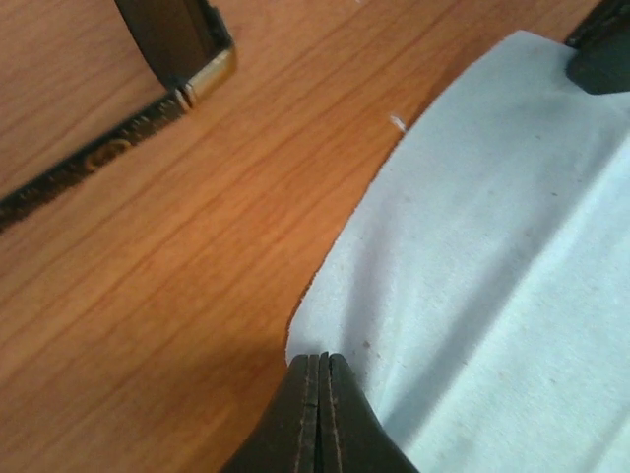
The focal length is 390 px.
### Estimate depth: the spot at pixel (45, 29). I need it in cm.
The depth is 10.5cm.

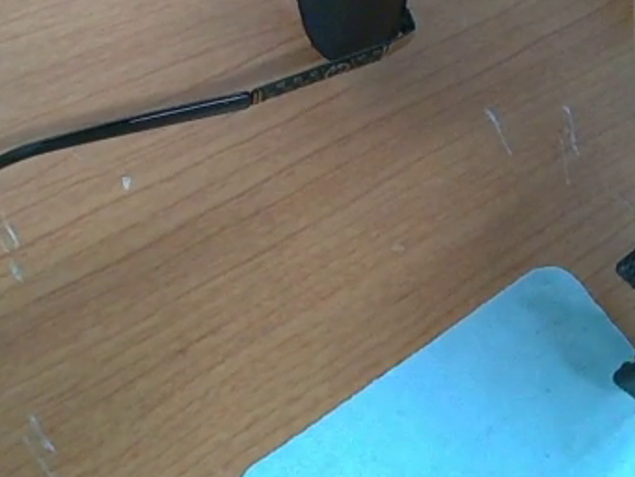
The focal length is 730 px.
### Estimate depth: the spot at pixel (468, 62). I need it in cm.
The depth is 26.6cm.

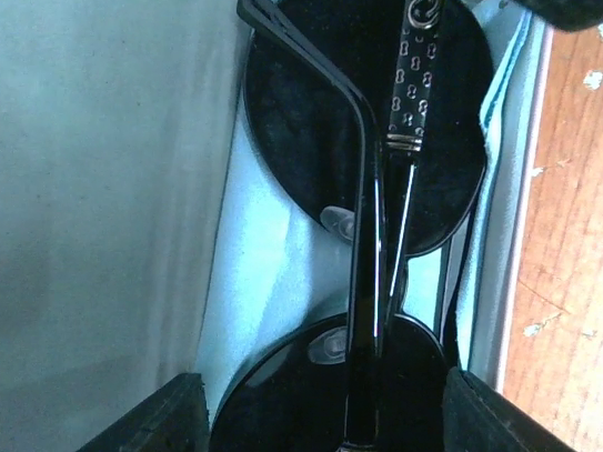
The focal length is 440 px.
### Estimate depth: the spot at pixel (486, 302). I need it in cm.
The depth is 9.3cm.

